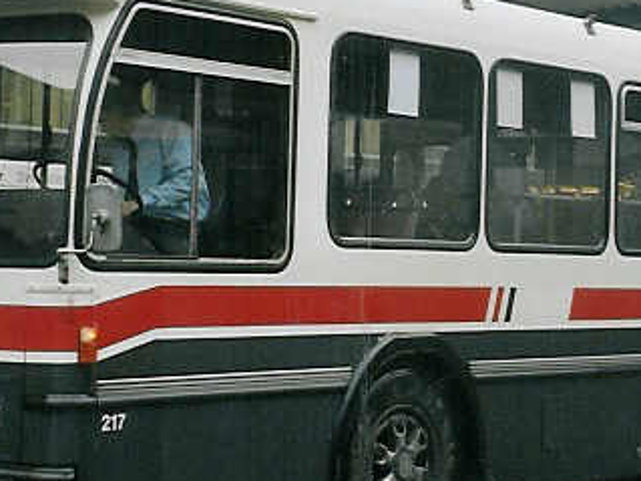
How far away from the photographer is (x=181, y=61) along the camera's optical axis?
8.84 m

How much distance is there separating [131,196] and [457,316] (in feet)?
8.33

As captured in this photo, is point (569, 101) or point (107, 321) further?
point (569, 101)

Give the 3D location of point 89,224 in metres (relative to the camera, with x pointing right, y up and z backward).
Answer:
(-0.95, 0.07, -8.41)

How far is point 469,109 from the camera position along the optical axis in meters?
10.7

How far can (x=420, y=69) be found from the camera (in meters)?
10.4

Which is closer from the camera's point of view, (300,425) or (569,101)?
(300,425)

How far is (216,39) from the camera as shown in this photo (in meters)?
9.05

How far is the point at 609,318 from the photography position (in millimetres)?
11856

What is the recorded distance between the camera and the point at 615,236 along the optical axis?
11.9 meters

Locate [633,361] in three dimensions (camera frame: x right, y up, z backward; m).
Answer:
(1.84, -0.70, -12.07)

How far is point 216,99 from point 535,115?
106 inches

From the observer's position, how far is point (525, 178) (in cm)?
1114

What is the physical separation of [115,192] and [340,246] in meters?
1.59

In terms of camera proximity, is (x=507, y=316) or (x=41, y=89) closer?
(x=41, y=89)

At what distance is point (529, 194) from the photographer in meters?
11.2

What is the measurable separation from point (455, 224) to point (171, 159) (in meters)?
2.26

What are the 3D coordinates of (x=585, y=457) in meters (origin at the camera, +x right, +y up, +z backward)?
(1.50, -1.22, -11.66)

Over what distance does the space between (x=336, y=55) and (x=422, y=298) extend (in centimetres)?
137

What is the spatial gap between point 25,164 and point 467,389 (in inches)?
121

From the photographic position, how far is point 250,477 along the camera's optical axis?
9.21 metres
